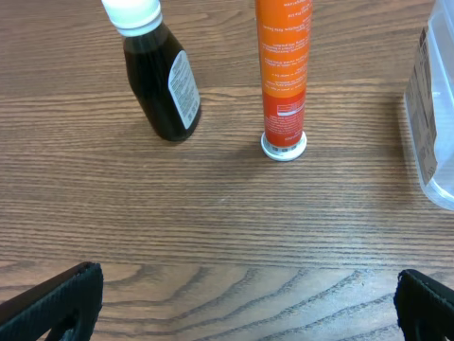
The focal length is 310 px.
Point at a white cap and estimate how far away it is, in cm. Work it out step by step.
Position in the image: (134, 14)
Edges: (109, 17), (162, 17)
Span in the image = 162 - 109 = 53 px
True span ≈ 2.9 cm
Distance from the camera = focal length * true span / span in the image = 310 * 2.9 / 53 = 17.0 cm
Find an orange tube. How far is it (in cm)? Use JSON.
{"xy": [283, 14], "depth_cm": 13.7}
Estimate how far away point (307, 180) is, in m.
0.220
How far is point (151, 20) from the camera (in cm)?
17.5
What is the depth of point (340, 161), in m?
0.225
